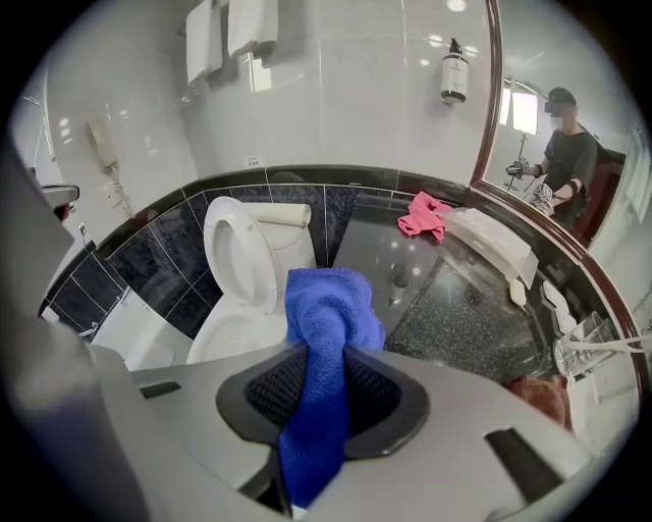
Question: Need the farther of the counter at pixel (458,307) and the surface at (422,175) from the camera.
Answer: the surface at (422,175)

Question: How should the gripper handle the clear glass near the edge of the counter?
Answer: Grip it gently and keep it upright, since glass can break and there are things standing in it.

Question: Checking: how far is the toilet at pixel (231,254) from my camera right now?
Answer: about 21.2 inches

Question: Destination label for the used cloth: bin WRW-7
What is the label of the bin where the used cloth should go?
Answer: Bin WRW-7

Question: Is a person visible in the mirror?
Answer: Yes, a person in dark clothing shows in the mirror.

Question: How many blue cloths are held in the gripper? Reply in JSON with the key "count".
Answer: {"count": 1}

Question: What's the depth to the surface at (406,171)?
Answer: about 15.4 inches

